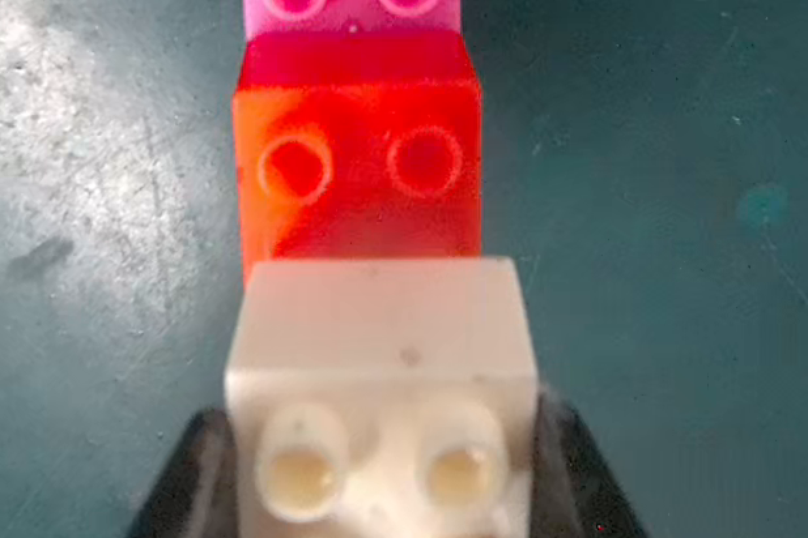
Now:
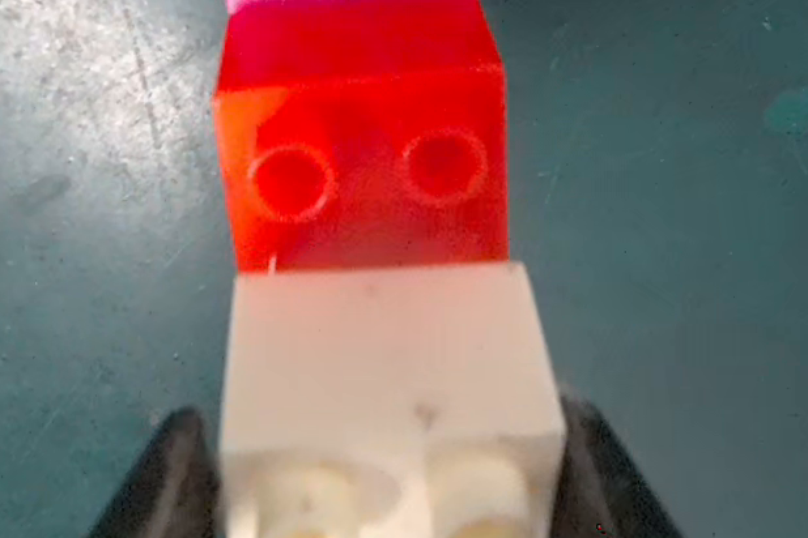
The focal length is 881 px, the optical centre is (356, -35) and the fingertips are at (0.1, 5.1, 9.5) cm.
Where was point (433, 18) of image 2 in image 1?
[422, 45]
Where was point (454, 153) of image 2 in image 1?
[435, 151]
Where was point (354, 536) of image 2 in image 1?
[345, 476]
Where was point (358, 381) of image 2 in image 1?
[353, 331]
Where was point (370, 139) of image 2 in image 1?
[364, 135]
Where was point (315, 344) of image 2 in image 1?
[314, 316]
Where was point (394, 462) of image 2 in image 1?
[380, 397]
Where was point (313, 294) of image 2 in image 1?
[315, 271]
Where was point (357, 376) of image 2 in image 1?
[352, 327]
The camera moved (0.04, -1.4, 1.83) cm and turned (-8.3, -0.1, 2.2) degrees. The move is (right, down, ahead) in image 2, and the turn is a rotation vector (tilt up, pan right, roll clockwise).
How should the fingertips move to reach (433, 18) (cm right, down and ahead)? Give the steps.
Same point in image 1: (422, 45)
Lens distortion: small
With the camera's turn undone = (422, 45) rotated by (8.3, 0.1, -2.2) degrees = (424, -85)
Parallax in y = -85 - 18 = -103 px
Pixels from centre = -85 - (-35) = -50 px
Depth = (focal length * move down - pixels from centre * move ahead) / parallax = (881 * (-1.4) - (-50) * 1.83) / (-103) = (-1233.4 - (-91.5)) / (-103) = -1141.9 / (-103) = 11.1 cm
Right of the camera = (x - centre x) * depth / focal length = (433 - 356) * 11.1 / 881 = 1.0 cm
Down from the camera = (y - centre y) * depth / focal length = (18 - (-35)) * 11.1 / 881 = 0.7 cm
From the fingertips = (right, down, depth) - fingertips = (1.0, 0.7, 11.1) - (0.1, 5.1, 9.5) = (0.9, -4.4, 1.6) cm
Would the fingertips close on that exact spot? no
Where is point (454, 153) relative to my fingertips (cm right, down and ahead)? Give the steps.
Same point in image 1: (435, 151)
Lens distortion: small
With the camera's turn undone = (435, 151) rotated by (8.3, 0.1, -2.2) degrees = (440, 18)
Parallax in y = 18 - 153 = -135 px
Pixels from centre = 18 - (-35) = 53 px
Depth = (focal length * move down - pixels from centre * move ahead) / parallax = (881 * (-1.4) - 53 * 1.83) / (-135) = (-1233.4 - 96.99) / (-135) = -1330.39 / (-135) = 9.9 cm
Right of the camera = (x - centre x) * depth / focal length = (454 - 356) * 9.9 / 881 = 1.1 cm
Down from the camera = (y - centre y) * depth / focal length = (153 - (-35)) * 9.9 / 881 = 2.1 cm
From the fingertips = (right, down, depth) - fingertips = (1.1, 2.1, 9.9) - (0.1, 5.1, 9.5) = (1.0, -3.0, 0.4) cm
Would the fingertips close on that exact spot? no
